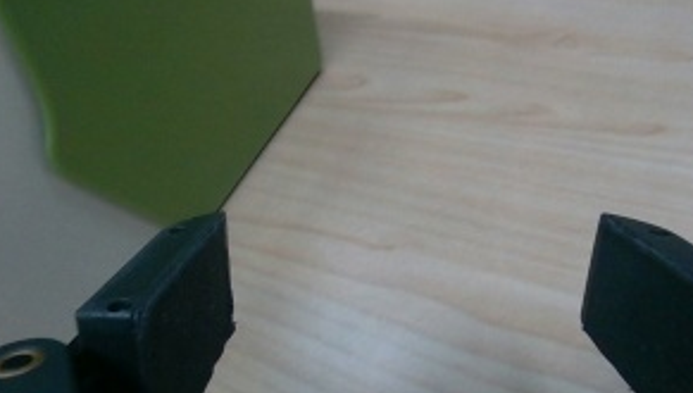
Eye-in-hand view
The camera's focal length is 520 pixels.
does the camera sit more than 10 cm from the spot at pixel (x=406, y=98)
yes
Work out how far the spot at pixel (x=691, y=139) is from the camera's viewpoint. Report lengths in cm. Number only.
20.8
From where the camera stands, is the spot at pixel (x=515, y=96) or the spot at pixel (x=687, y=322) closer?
spot at pixel (x=687, y=322)
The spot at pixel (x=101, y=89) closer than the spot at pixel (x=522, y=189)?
yes
